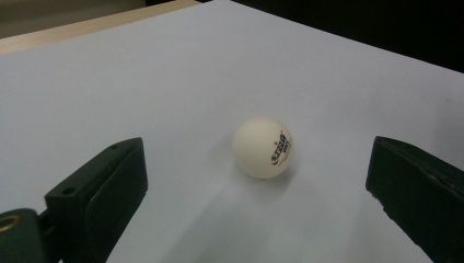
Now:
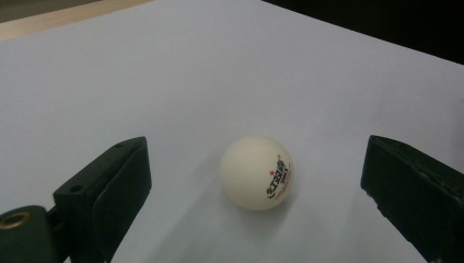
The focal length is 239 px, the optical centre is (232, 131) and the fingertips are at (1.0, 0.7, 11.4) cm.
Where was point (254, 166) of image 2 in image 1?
[260, 139]
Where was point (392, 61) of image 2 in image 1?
[385, 66]
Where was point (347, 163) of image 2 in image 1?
[343, 149]
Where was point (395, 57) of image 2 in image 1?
[388, 62]
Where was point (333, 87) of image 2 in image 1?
[330, 86]
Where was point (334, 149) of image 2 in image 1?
[331, 137]
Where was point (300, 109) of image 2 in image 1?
[300, 103]
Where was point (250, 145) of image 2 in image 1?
[257, 122]
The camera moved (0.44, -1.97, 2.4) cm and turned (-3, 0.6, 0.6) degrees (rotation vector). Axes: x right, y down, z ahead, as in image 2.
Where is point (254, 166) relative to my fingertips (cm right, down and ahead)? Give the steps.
Match in image 1: (260, 139)
Lens distortion: small
Without the rotation = (260, 139) rotated by (3, -0.6, -0.6) degrees = (257, 126)
Shift in y = 126 − 166 = -40 px
Pixels from centre = 126 − 131 = -5 px
Depth = (focal length × move down − pixels from centre × move ahead) / shift = (239 × (-1.97) − (-5) × 2.4) / (-40) = (-470.83 − (-12)) / (-40) = -458.83 / (-40) = 11.5 cm
Right of the camera = (x − centre x) × depth / focal length = (254 − 232) × 11.5 / 239 = 1.1 cm
Down from the camera = (y − centre y) × depth / focal length = (166 − 131) × 11.5 / 239 = 1.7 cm
Offset = (right, down, depth) − fingertips = (1.1, 1.7, 11.5) − (1.0, 0.7, 11.4) = (0.1, 1.0, 0.1) cm
Between the fingers? yes
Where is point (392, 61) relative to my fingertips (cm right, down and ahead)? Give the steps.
Match in image 1: (385, 66)
Lens distortion: small
Without the rotation = (385, 66) rotated by (3, -0.6, -0.6) degrees = (383, 51)
Shift in y = 51 − 61 = -10 px
Pixels from centre = 51 − 131 = -80 px
Depth = (focal length × move down − pixels from centre × move ahead) / shift = (239 × (-1.97) − (-80) × 2.4) / (-10) = (-470.83 − (-192)) / (-10) = -278.83 / (-10) = 27.9 cm
Right of the camera ≈ 19.0 cm
Down from the camera ≈ -8.3 cm
Offset = (right, down, depth) − fingertips = (19.0, -8.3, 27.9) − (1.0, 0.7, 11.4) = (18.0, -9.0, 16.5) cm
Between the fingers? no
